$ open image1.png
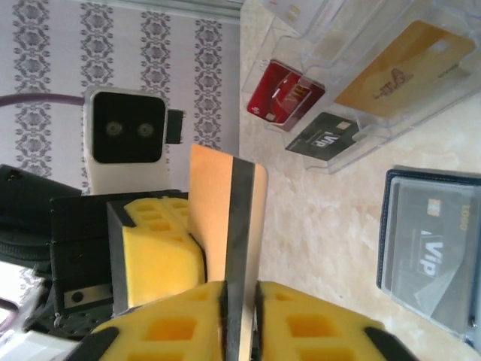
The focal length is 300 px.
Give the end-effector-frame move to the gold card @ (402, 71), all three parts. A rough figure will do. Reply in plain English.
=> 11 centimetres to the right, 5 centimetres up and 14 centimetres forward, gripper frame.
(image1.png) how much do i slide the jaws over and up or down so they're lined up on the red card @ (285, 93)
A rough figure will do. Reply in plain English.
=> 4 centimetres to the right and 3 centimetres up in the gripper frame.
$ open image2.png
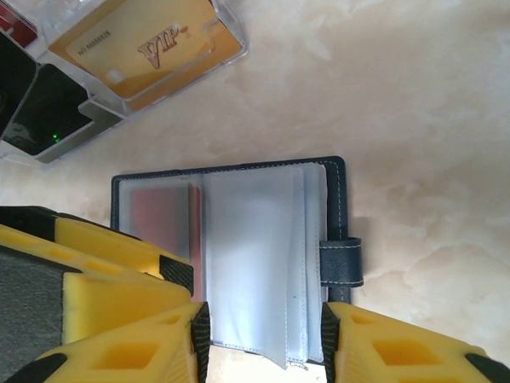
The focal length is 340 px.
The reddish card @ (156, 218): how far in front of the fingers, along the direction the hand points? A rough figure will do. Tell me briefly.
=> 11 centimetres or so.
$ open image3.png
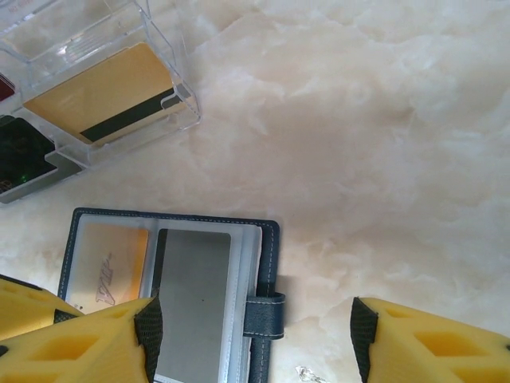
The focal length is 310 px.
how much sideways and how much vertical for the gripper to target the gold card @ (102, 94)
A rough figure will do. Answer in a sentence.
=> Move 10 centimetres to the left and 4 centimetres up to align with the gold card @ (102, 94).
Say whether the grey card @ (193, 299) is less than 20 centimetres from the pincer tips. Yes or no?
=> yes
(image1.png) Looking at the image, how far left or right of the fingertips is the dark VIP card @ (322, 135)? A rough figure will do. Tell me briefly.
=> Close to 8 centimetres to the right.
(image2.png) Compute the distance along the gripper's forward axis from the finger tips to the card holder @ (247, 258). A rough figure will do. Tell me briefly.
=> 8 centimetres in the pointing direction.
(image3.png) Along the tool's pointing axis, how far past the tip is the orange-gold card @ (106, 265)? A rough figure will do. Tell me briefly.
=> 10 centimetres.
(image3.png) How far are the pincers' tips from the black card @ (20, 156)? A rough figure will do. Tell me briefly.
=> 23 centimetres from the fingertips.
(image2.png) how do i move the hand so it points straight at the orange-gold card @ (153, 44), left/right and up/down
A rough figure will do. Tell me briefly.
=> Translate 6 centimetres to the left and 7 centimetres up.
